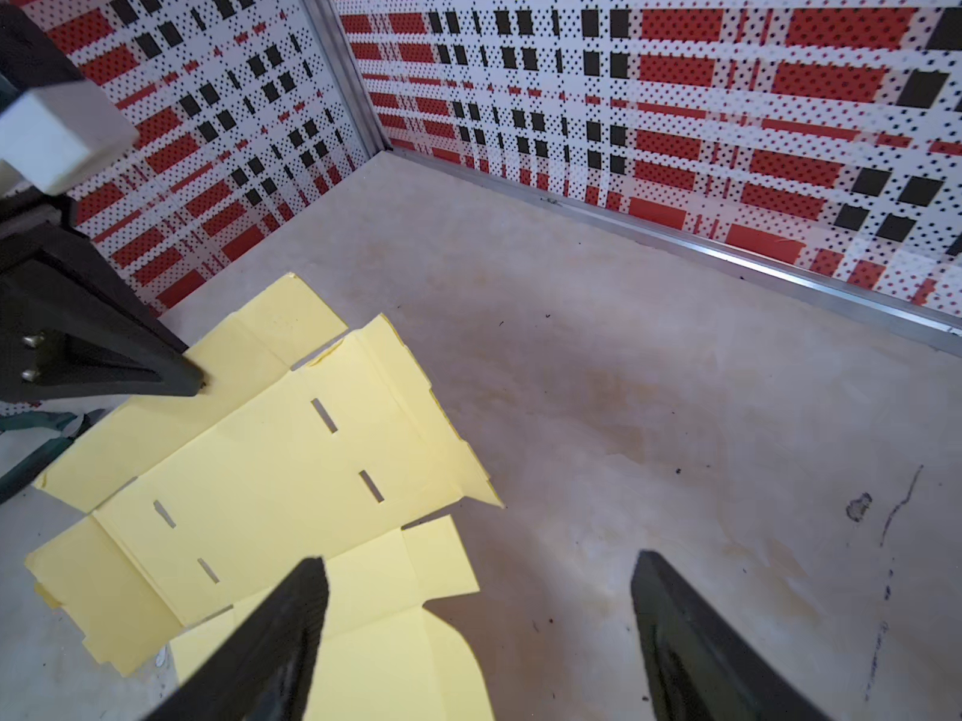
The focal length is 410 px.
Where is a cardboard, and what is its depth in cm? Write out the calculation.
Pixel: (252, 476)
Endpoints: (63, 455), (443, 506)
Size in the image = sqrt((443 - 63)^2 + (506 - 455)^2) = 383 px
True size ≈ 22.8 cm
Distance = focal length * true size / size in the image = 410 * 22.8 / 383 = 24.4 cm
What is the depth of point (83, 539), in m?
0.253
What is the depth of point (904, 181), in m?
0.314
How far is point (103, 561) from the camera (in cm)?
25.6
